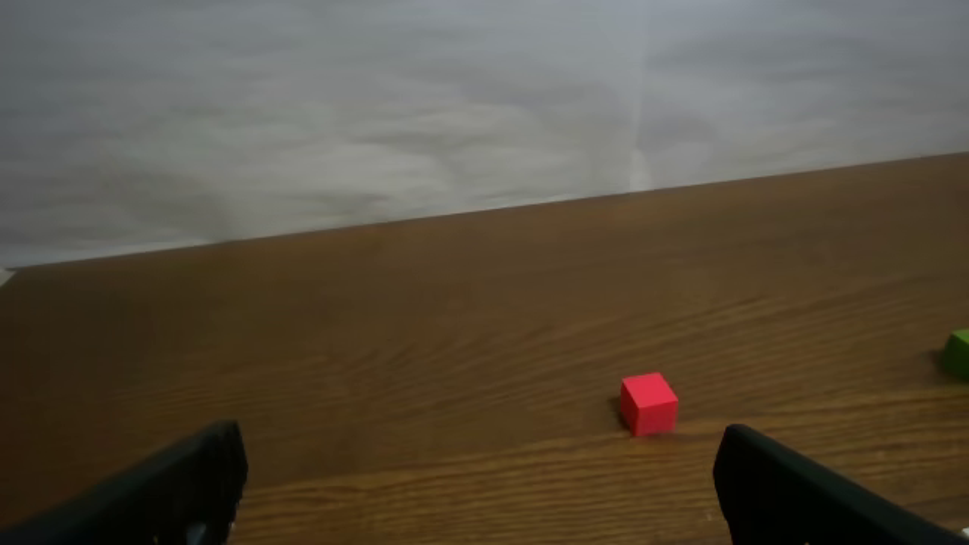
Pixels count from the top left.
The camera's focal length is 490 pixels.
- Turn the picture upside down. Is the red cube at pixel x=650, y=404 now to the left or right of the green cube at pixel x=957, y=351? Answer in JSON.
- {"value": "right"}
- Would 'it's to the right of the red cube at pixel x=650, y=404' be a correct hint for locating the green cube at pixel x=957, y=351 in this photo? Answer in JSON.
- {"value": "yes"}
